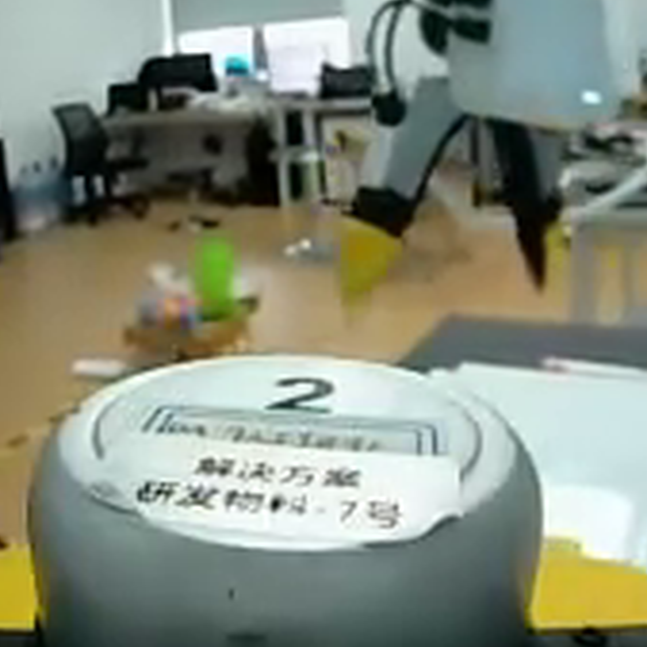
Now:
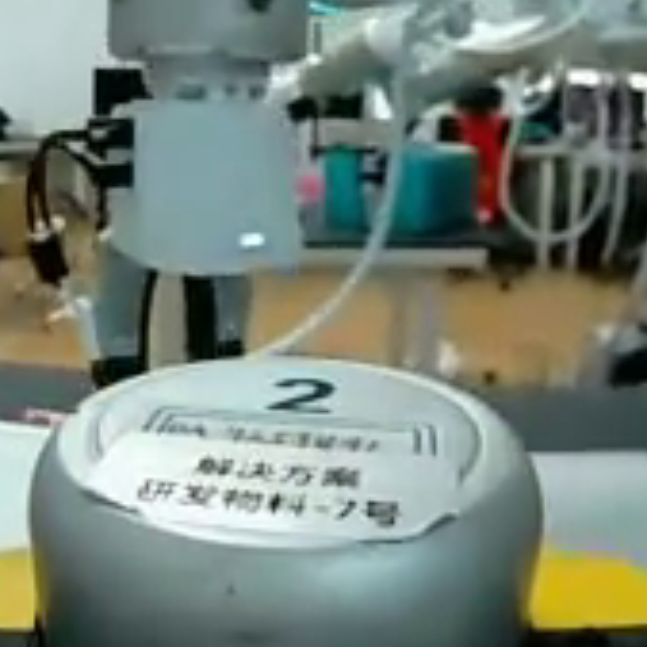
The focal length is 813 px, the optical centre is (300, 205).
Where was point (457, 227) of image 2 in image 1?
out of view
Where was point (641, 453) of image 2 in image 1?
out of view
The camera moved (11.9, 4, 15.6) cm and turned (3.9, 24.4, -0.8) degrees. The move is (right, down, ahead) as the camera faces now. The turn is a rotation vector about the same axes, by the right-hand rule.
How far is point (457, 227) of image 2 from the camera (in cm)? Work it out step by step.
Same point in image 1: out of view, so can't triangulate
Estimated depth ≈ 163.7 cm
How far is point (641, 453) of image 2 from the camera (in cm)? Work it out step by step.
Same point in image 1: out of view, so can't triangulate
Estimated depth ≈ 54.1 cm
